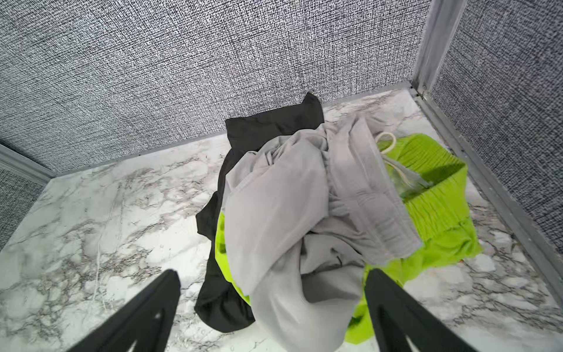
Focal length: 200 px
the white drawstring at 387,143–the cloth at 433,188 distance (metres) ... 0.076
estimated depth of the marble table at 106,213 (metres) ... 0.500
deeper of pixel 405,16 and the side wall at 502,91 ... pixel 405,16
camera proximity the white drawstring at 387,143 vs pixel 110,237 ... white drawstring at 387,143
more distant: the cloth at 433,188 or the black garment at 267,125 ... black garment
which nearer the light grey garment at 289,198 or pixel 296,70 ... light grey garment at 289,198
